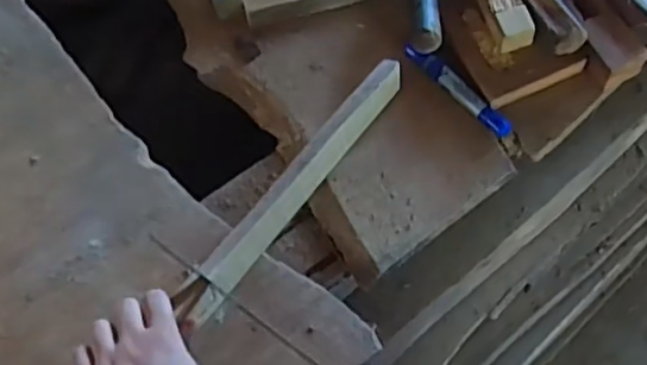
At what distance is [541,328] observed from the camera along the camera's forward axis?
0.960 metres

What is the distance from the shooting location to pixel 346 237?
646 mm

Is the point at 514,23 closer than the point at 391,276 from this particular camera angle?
Yes

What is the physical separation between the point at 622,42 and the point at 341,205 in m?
0.303

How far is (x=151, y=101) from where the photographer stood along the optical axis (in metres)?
0.994

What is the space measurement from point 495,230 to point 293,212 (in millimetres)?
247

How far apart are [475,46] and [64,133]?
39.3 cm

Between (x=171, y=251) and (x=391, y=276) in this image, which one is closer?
(x=171, y=251)

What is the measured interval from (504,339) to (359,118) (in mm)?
454

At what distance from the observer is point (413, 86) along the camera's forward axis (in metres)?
0.681

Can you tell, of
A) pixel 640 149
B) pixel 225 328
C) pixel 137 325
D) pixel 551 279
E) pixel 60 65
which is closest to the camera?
pixel 137 325

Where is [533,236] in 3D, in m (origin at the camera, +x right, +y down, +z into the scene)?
(0.240, 0.062, 0.791)

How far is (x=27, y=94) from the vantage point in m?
0.714

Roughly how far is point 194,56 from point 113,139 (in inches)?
4.87

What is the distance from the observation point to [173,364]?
0.534 meters

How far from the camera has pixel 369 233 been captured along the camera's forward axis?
2.081 ft

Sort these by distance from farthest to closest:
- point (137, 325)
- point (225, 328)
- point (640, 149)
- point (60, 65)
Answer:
point (640, 149)
point (60, 65)
point (225, 328)
point (137, 325)

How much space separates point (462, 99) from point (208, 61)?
0.856 feet

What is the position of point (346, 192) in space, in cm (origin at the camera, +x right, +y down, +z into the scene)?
(2.3, 0.8, 65.4)

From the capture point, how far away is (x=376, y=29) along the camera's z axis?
71.8cm

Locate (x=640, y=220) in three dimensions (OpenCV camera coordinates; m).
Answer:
(0.466, 0.057, 0.994)

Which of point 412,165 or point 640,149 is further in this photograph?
point 640,149

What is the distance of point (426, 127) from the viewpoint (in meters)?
0.668
